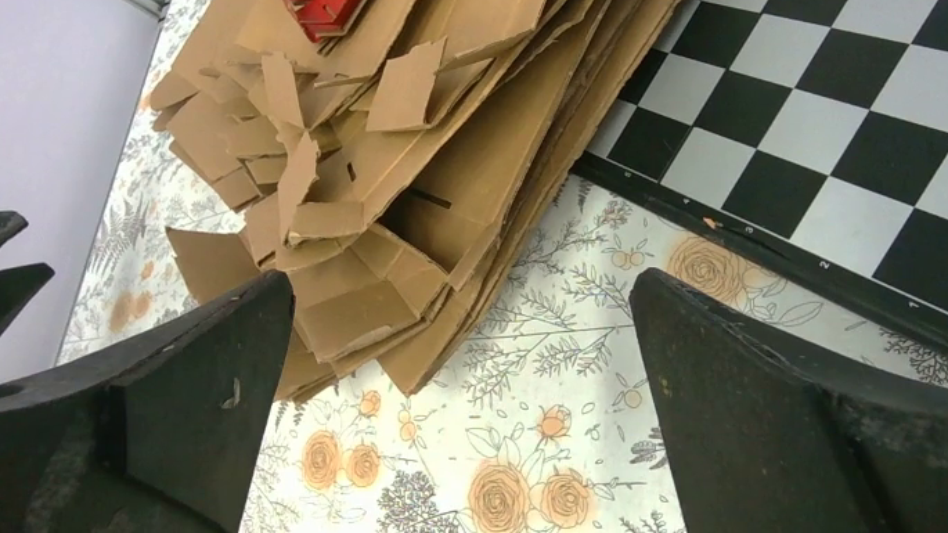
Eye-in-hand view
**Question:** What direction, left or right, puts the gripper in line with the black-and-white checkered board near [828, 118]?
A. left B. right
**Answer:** B

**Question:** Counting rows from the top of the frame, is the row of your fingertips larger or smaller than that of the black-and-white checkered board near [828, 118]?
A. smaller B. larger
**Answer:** B

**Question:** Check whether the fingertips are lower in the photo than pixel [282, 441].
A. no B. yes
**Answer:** A

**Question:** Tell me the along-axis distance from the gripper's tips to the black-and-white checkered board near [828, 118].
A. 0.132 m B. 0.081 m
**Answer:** A

